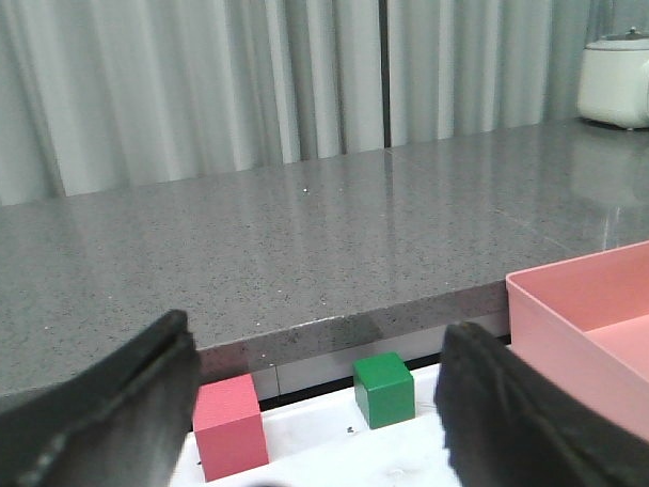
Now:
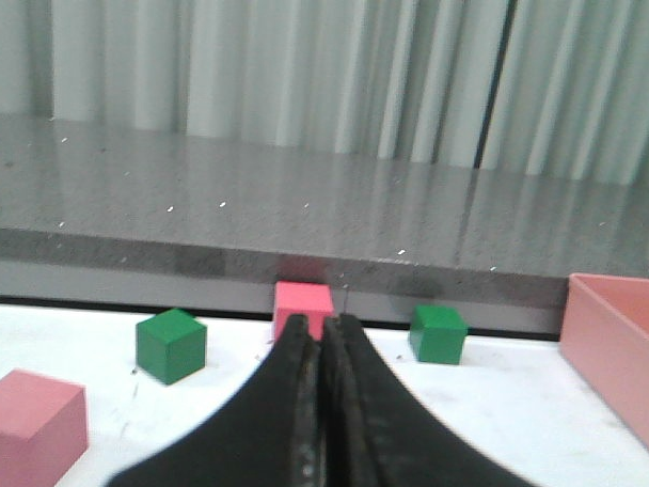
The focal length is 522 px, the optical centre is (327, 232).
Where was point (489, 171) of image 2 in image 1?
[401, 147]
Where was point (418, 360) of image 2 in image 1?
[371, 427]
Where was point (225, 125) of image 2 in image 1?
[107, 173]
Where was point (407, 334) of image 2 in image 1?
[353, 393]
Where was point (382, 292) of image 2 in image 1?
[314, 355]
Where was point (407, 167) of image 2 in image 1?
[317, 168]
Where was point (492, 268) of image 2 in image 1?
[425, 294]
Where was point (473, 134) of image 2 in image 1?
[375, 113]
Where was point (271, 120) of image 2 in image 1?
[157, 154]
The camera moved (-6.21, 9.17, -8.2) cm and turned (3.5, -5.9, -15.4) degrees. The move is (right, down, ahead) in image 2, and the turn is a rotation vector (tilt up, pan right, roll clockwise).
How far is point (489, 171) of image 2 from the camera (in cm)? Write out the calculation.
Match in image 1: (401, 147)
Lens distortion: small
Corrected for the turn = (401, 147) rotated by (-3.5, 5.9, 15.4) degrees = (472, 208)
Disparity in y = 208 - 171 = 37 px
Pixels from centre = 208 - 232 = -24 px
Depth = (focal length * move down - pixels from centre * move ahead) / disparity = (522 * 9.17 - (-24) * (-8.2)) / 37 = (4786.74 - 196.8) / 37 = 4589.94 / 37 = 124.1 cm
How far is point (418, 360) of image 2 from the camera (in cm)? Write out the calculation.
Match in image 1: (371, 427)
Lens distortion: small
Corrected for the turn = (371, 427) rotated by (-3.5, 5.9, 15.4) degrees = (367, 478)
Disparity in y = 478 - 360 = 118 px
Pixels from centre = 478 - 232 = 246 px
Depth = (focal length * move down - pixels from centre * move ahead) / disparity = (522 * 9.17 - 246 * (-8.2)) / 118 = (4786.74 - (-2017.2)) / 118 = 6803.94 / 118 = 57.7 cm
